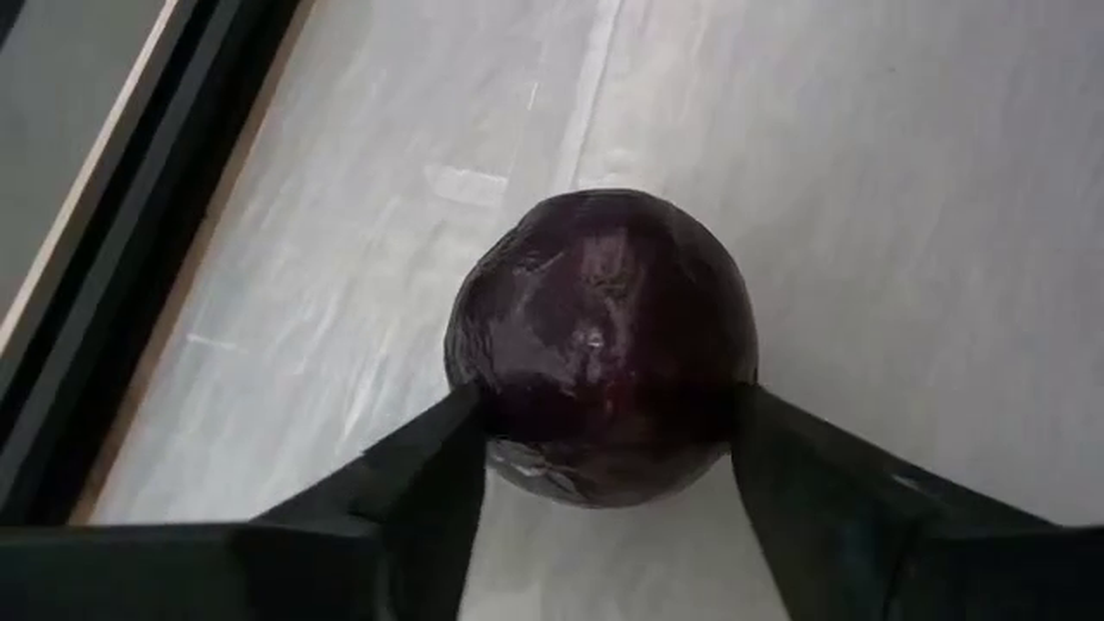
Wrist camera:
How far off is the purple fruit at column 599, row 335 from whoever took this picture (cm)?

approximately 9.6 cm

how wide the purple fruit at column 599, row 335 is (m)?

approximately 0.063 m

